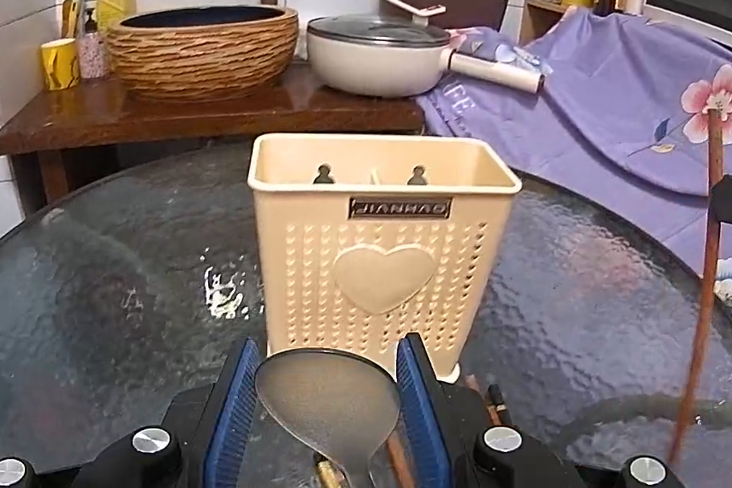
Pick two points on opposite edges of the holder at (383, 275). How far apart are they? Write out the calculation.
Actual size ~ 13.2 cm
Edges: (259, 246), (493, 260)
Size in pixels = sqrt((493 - 259)**2 + (260 - 246)**2) = 234 px
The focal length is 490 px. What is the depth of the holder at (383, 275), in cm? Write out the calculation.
Distance from the camera = focal length * actual size / size in pixels = 490 * 13.2 / 234 = 27.6 cm
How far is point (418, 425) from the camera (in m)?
0.090
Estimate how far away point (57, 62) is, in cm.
93.1
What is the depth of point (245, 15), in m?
1.045
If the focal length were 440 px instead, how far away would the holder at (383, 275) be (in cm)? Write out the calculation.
Distance from the camera = focal length * actual size / size in pixels = 440 * 13.2 / 234 = 24.8 cm
